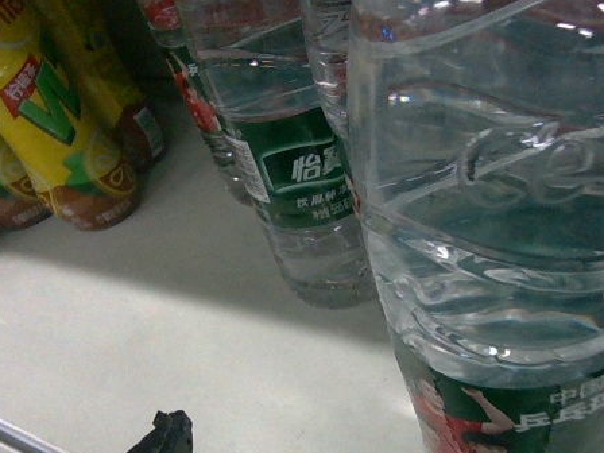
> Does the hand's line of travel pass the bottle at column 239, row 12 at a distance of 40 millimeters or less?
Nope
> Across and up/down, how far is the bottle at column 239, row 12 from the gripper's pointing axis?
Move 52 millimeters to the left and 64 millimeters up.
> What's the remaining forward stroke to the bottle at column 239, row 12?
The bottle at column 239, row 12: 137 millimeters.
